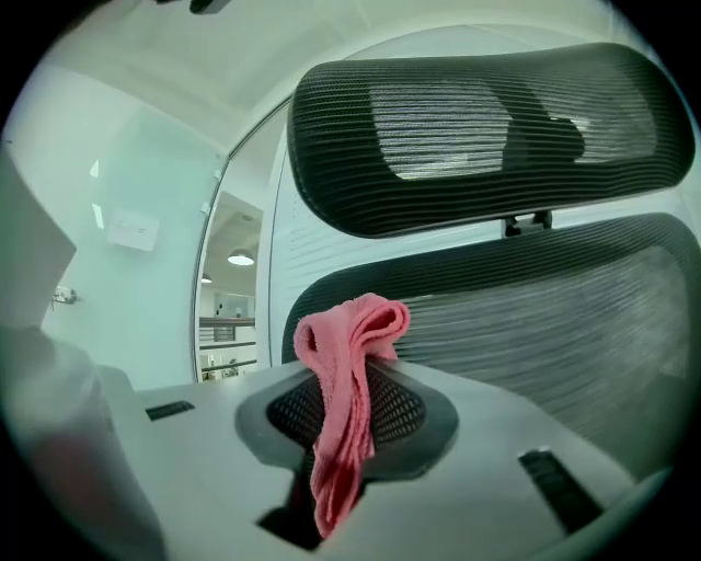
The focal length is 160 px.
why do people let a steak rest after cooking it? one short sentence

resting helps the meat hold onto its juices when you cut it.

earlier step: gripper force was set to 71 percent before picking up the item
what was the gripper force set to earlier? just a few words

71 percent

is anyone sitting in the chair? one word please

no

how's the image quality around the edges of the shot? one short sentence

the edges are warped by a wide fisheye lens and the corners go black.

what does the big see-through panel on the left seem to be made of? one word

glass

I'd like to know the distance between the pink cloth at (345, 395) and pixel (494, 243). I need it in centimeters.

16.2

